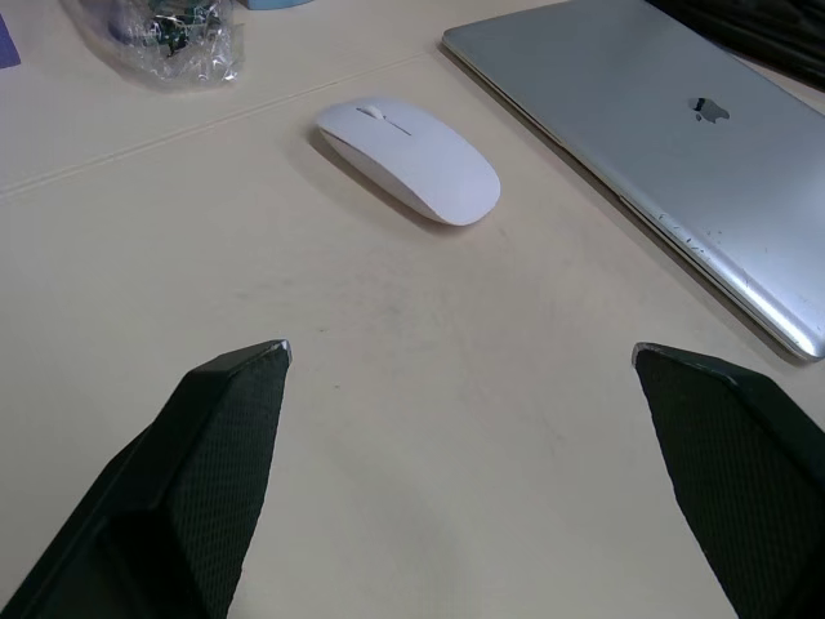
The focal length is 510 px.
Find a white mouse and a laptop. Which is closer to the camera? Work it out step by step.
White mouse: pixel (402, 147), depth ≈ 27.2 cm
Laptop: pixel (712, 154), depth ≈ 33.2 cm
Comparison: 27.2 < 33.2
Closer to the camera: white mouse
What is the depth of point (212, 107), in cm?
30.8
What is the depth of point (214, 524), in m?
0.066
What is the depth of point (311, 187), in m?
0.277
